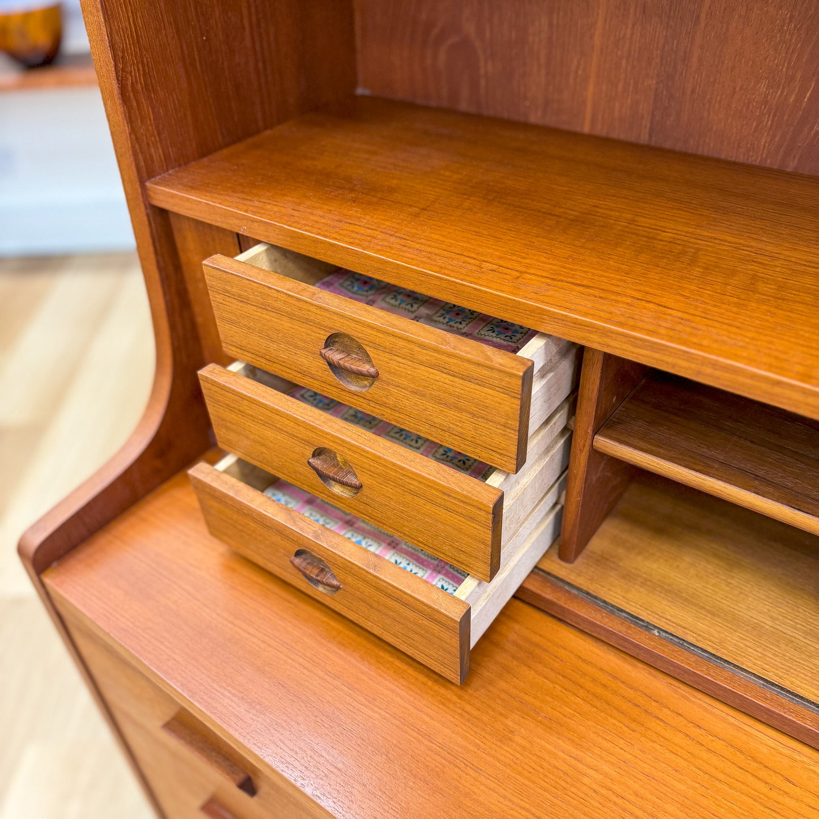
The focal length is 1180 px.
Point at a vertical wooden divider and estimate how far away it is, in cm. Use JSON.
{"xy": [592, 463], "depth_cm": 95.4}
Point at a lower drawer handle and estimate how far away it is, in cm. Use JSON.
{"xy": [208, 750], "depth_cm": 106.2}
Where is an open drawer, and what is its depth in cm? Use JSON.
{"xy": [369, 570], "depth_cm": 93.7}
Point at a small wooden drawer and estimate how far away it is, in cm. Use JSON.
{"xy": [387, 355], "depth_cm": 89.0}
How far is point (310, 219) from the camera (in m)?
0.95
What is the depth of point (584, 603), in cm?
99.4
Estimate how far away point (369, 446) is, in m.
0.92
